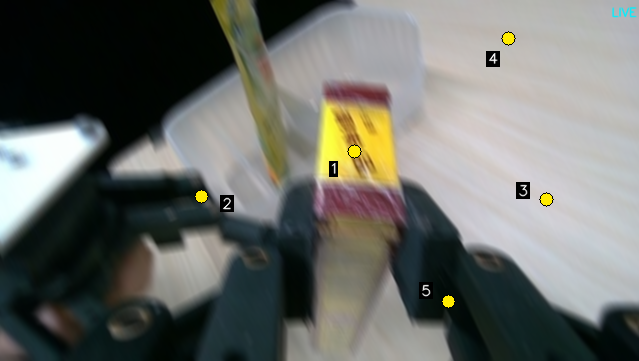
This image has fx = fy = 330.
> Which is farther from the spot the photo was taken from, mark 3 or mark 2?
mark 3
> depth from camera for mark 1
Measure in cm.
9.3
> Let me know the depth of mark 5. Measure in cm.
7.5
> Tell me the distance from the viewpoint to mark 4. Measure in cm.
37.2
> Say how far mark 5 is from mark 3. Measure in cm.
21.2
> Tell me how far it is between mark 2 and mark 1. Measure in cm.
13.4
